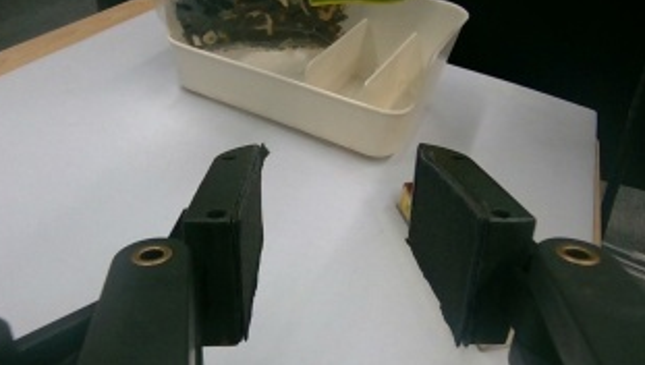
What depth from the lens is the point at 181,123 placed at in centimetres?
38.0

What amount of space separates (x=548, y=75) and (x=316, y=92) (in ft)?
1.48

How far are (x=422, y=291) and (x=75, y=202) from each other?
0.24m

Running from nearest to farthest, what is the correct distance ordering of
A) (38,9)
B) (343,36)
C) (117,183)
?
(117,183)
(343,36)
(38,9)

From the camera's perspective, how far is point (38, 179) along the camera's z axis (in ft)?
1.01

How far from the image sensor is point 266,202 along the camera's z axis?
12.66 inches

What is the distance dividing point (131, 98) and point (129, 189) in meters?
0.12

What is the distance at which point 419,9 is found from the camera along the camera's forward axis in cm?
40.8

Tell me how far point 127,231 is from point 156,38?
0.29 m

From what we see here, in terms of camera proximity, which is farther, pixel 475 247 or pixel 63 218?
pixel 63 218

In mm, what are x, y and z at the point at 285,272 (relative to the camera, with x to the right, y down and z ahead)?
(-23, 56, 277)

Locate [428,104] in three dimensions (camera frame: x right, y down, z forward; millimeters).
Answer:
(105, -77, 456)

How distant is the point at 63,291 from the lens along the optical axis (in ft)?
0.81

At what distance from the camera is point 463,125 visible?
0.43 metres

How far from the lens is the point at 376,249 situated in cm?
30.1

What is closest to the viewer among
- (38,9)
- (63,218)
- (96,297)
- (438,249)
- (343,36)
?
(438,249)

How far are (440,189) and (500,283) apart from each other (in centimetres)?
2.3

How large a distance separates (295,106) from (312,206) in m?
0.09

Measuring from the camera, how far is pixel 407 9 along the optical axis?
0.41m

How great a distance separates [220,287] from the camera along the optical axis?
83 mm

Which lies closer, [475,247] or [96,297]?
[475,247]

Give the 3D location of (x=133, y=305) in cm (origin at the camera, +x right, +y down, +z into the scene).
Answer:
(-2.8, 1.8, 6.4)
